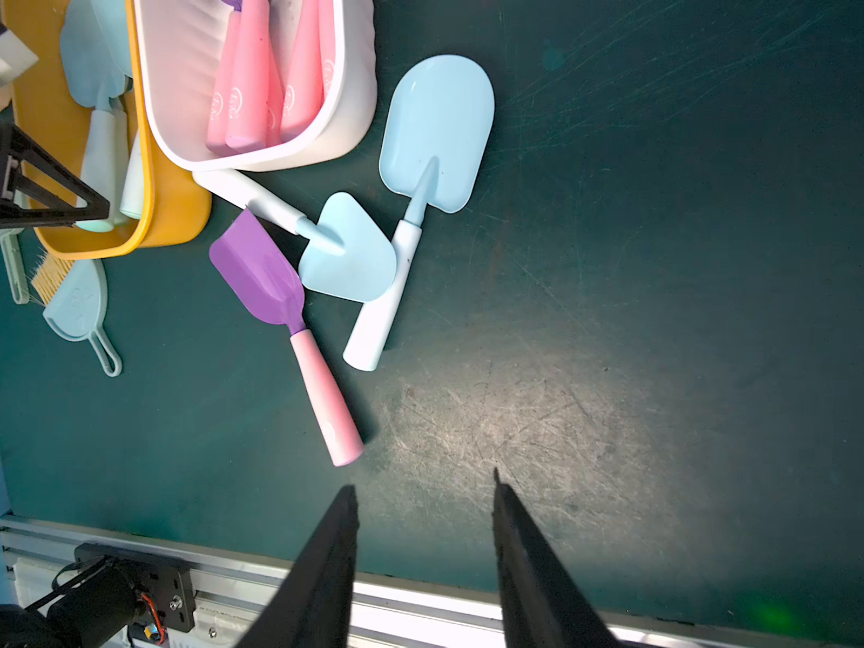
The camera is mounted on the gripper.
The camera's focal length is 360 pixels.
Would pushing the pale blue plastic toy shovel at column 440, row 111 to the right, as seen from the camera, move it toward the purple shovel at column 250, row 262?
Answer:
no
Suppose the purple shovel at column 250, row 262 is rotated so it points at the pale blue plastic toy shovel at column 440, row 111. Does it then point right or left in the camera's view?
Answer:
right
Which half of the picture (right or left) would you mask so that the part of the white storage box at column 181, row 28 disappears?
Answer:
left
